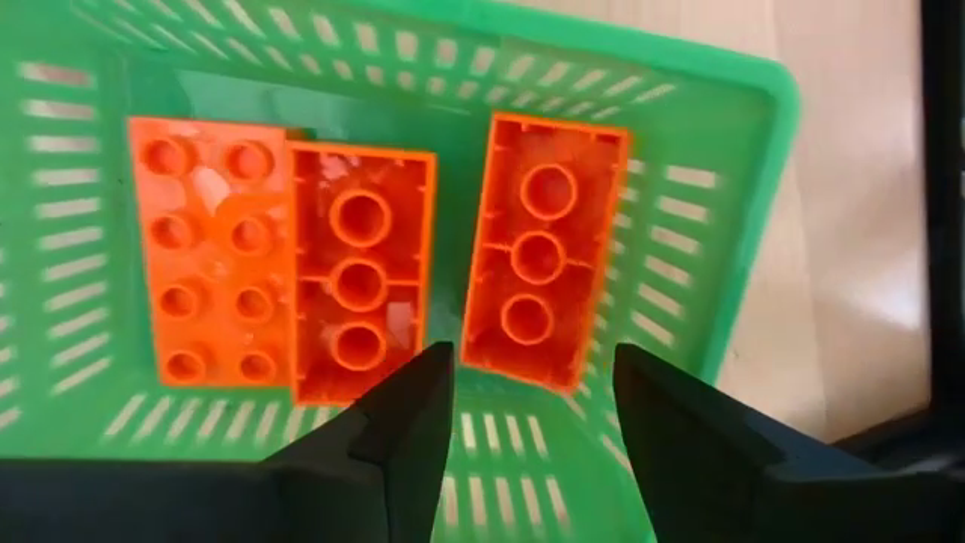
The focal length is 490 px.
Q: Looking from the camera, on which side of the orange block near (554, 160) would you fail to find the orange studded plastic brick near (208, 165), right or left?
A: right
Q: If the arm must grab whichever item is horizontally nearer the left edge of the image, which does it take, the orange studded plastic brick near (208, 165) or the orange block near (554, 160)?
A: the orange studded plastic brick
